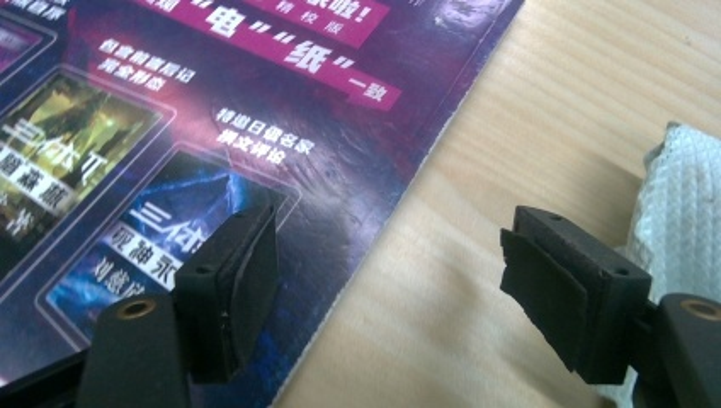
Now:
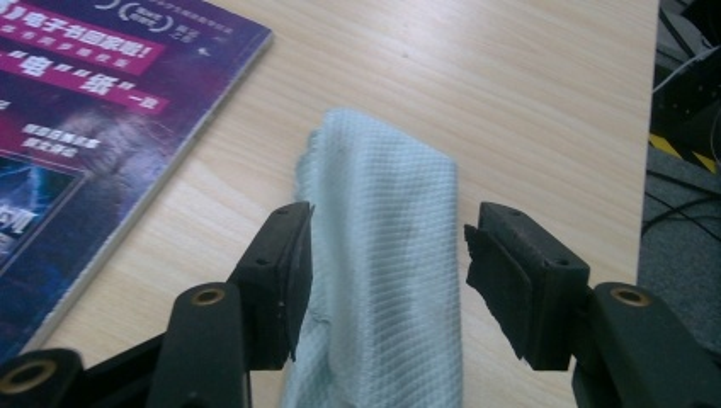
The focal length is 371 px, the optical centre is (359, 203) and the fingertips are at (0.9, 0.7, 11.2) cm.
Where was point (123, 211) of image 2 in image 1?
[353, 258]
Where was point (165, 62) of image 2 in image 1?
[392, 31]
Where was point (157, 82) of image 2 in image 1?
[383, 61]
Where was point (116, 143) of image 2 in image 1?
[336, 149]
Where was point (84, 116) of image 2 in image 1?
[292, 103]
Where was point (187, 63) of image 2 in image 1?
[421, 37]
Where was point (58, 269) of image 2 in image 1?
[275, 339]
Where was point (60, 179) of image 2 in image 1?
[266, 196]
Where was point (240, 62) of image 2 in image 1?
[490, 43]
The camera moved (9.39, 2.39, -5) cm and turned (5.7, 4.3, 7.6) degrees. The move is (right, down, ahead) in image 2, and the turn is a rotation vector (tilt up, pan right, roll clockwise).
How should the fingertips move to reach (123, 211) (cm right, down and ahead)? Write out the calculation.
In image 1: (353, 258)
Lens distortion: small
With the camera's turn undone = (353, 258) rotated by (-5.7, -4.3, -7.6) degrees = (335, 299)
Shift in x = 335 - 123 = 212 px
Pixels from centre = 335 - 359 = -24 px
Depth = (focal length * move right - pixels from centre * move ahead) / shift = (371 * 9.39 - (-24) * (-5)) / 212 = (3483.69 - 120) / 212 = 3363.69 / 212 = 15.9 cm
Right of the camera ≈ -10.3 cm
Down from the camera ≈ 0.3 cm
From the fingertips = (right, down, depth) - fingertips = (-10.3, 0.3, 15.9) - (0.9, 0.7, 11.2) = (-11.2, -0.4, 4.7) cm
Between the fingers? no
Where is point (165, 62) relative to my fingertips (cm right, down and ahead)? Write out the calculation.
In image 1: (392, 31)
Lens distortion: small
With the camera's turn undone = (392, 31) rotated by (-5.7, -4.3, -7.6) degrees = (344, 73)
Shift in x = 344 - 165 = 179 px
Pixels from centre = 344 - 359 = -15 px
Depth = (focal length * move right - pixels from centre * move ahead) / shift = (371 * 9.39 - (-15) * (-5)) / 179 = (3483.69 - 75) / 179 = 3408.69 / 179 = 19.0 cm
Right of the camera = (x - centre x) * depth / focal length = (165 - 359) * 19.0 / 371 = -9.9 cm
Down from the camera = (y - centre y) * depth / focal length = (62 - 203) * 19.0 / 371 = -7.2 cm
From the fingertips = (right, down, depth) - fingertips = (-9.9, -7.2, 19.0) - (0.9, 0.7, 11.2) = (-10.8, -7.9, 7.8) cm
Between the fingers? no
